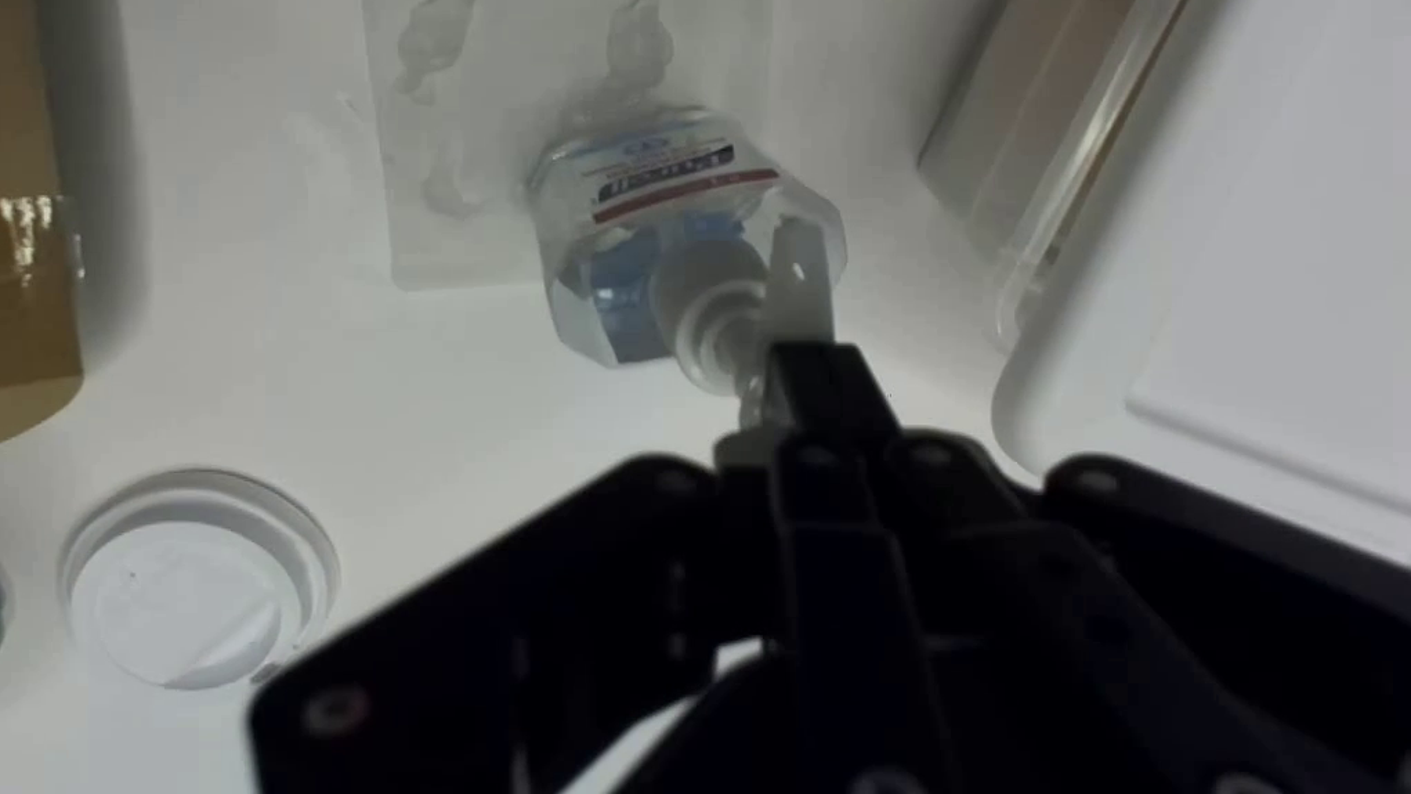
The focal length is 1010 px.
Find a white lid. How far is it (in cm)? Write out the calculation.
Position in the image: (198, 570)
Edges: (199, 472), (199, 690)
Apparent span = 690 - 472 = 218 px
Physical span ≈ 8.1 cm
Distance = focal length * physical span / apparent span = 1010 * 8.1 / 218 = 37.5 cm
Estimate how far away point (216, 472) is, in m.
0.36
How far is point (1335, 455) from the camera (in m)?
0.26
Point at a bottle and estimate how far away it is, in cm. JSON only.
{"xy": [690, 238], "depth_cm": 22.8}
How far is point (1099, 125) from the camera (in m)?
0.23
